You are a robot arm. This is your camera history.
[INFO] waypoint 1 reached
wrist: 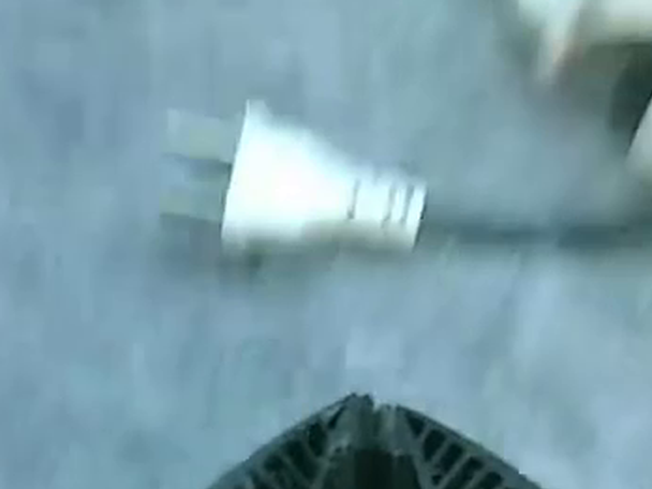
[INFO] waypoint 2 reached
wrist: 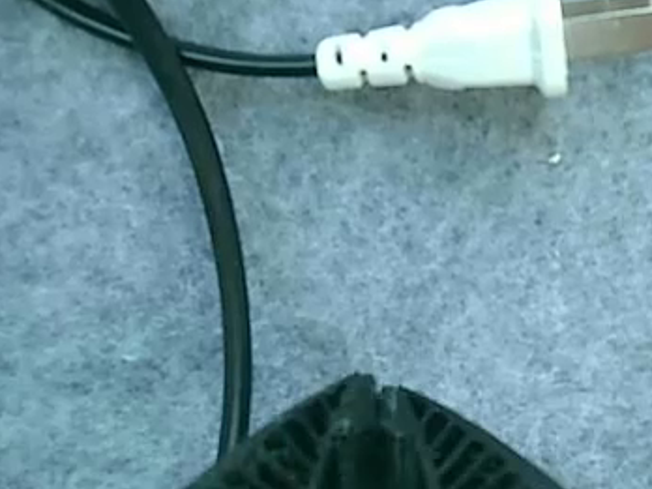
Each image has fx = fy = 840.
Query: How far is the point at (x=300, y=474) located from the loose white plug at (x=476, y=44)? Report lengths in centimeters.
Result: 6.9 cm.
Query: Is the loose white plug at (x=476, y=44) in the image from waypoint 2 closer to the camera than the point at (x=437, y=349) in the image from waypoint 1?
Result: Yes.
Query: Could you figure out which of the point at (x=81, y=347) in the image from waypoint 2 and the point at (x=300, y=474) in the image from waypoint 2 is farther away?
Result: The point at (x=81, y=347) in the image from waypoint 2.
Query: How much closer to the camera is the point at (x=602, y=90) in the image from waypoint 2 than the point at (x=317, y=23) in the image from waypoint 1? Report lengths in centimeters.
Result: 5.4 cm.
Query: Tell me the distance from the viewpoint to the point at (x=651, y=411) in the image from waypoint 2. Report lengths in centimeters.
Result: 15.1 cm.
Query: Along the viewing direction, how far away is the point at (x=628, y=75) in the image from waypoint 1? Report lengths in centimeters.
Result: 19.1 cm.
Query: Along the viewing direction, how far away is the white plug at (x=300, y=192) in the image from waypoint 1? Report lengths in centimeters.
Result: 17.2 cm.
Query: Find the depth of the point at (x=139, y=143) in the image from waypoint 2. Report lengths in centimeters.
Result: 15.6 cm.
